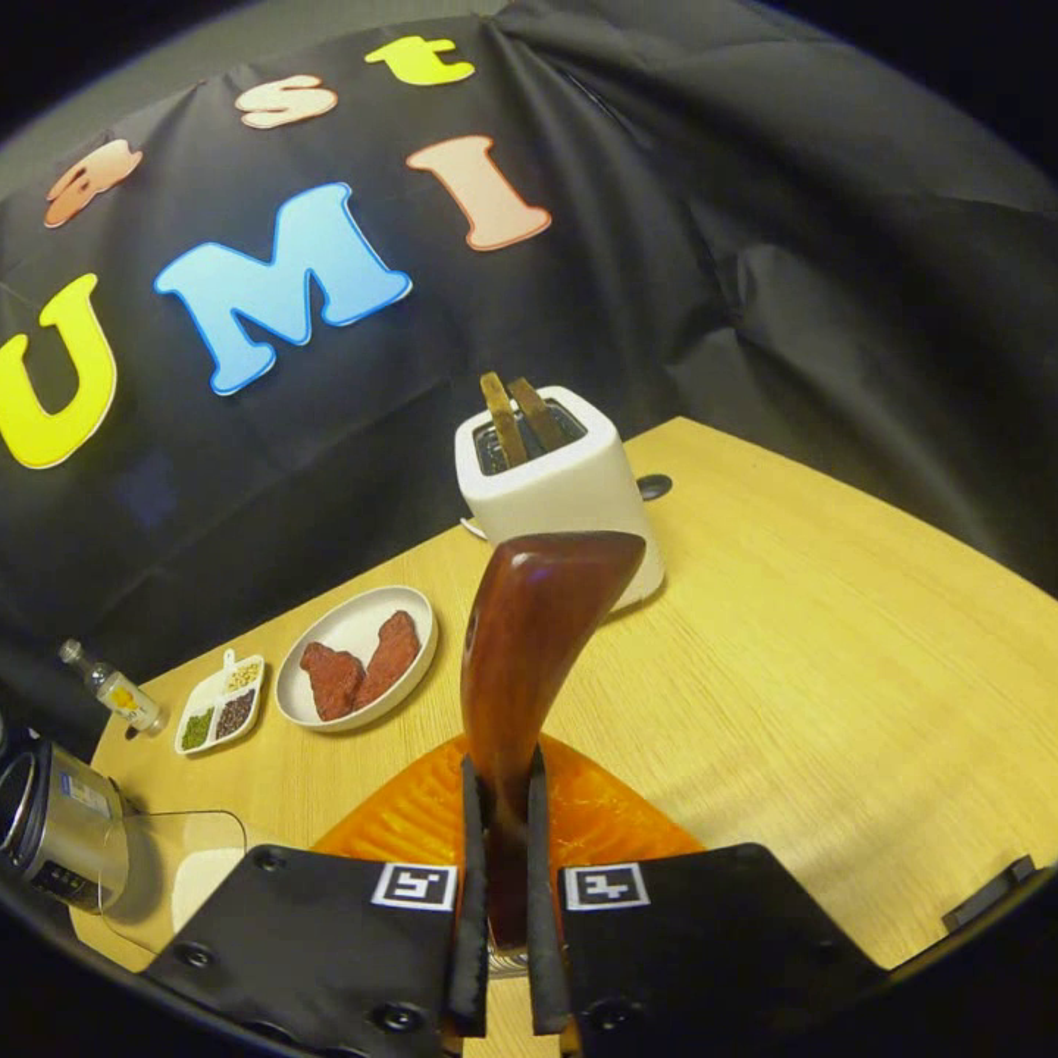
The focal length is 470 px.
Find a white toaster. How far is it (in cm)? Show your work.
Location: (565, 494)
Opposite edges: (486, 538), (632, 475)
Size in the image = √((632 − 486)² + (538 − 475)²) = 159 px
Physical size ≈ 11.5 cm
Distance = focal length × physical size ÷ size in the image = 470 × 11.5 ÷ 159 = 34.0 cm
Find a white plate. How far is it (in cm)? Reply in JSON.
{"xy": [343, 629], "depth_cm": 52.4}
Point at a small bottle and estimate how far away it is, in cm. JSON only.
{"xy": [121, 695], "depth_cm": 45.6}
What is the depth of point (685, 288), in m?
0.706
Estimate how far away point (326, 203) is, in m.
0.544
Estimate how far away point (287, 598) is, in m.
0.761
